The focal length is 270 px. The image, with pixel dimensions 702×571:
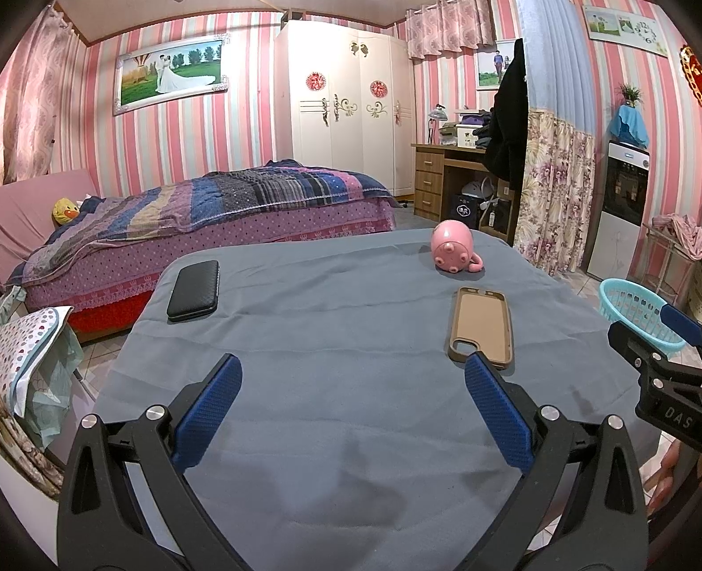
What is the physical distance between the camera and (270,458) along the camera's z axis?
17.8cm

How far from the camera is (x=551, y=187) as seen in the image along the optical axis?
39.53 inches

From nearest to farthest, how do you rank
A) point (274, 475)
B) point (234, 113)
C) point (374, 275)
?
point (274, 475), point (374, 275), point (234, 113)

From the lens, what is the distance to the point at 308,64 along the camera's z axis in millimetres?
2004

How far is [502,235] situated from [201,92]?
10.577 ft

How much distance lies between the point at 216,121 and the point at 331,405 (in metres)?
3.124

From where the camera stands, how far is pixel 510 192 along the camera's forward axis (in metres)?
1.695

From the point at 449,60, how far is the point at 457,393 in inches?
130.50

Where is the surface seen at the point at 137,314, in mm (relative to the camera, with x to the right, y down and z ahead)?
(-978, 137, 970)

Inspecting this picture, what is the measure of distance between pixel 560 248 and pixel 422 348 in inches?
61.46

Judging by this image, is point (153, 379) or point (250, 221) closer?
point (153, 379)

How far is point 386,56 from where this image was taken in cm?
228.2

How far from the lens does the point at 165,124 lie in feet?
6.566

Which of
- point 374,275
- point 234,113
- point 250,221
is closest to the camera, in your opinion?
point 374,275

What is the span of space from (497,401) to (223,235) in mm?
1185

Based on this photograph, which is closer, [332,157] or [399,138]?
[332,157]

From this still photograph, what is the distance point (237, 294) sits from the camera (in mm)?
388

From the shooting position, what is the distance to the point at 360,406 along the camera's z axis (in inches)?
8.91

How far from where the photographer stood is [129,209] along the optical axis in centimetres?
117.7

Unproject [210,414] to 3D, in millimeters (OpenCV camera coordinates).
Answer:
(-49, 45, 79)

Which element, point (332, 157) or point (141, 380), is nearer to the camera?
point (141, 380)

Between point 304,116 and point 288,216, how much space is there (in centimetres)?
167.8

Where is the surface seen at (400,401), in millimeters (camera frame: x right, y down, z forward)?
(44, 105, 229)
